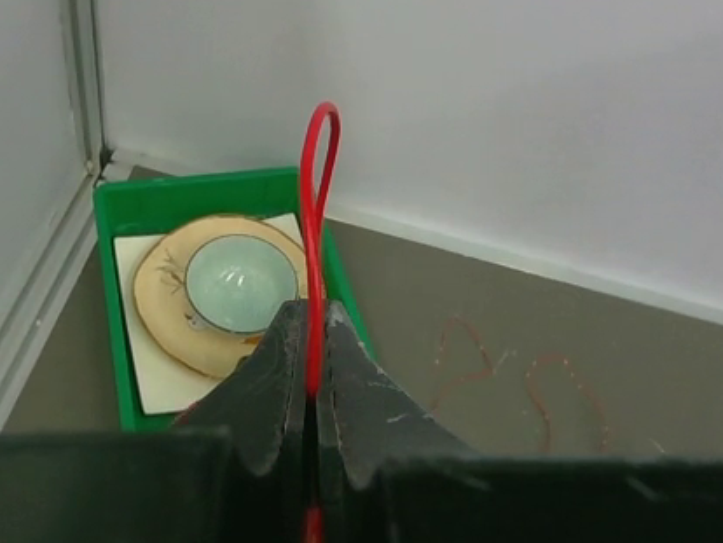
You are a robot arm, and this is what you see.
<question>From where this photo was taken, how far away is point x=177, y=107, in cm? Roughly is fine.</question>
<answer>around 79 centimeters</answer>
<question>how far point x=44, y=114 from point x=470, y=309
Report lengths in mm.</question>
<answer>around 532 millimeters</answer>
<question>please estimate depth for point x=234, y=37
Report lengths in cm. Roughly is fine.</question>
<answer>around 71 centimeters</answer>
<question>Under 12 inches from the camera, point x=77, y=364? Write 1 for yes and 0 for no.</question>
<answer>0</answer>
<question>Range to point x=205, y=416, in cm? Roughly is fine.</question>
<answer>around 8 centimeters</answer>
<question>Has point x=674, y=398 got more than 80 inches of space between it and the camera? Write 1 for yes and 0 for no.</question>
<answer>0</answer>
